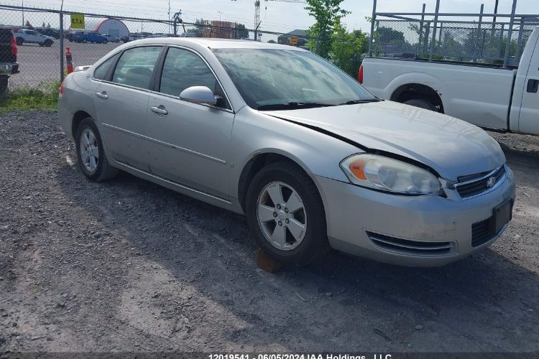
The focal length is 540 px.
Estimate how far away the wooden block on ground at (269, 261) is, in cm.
375.6
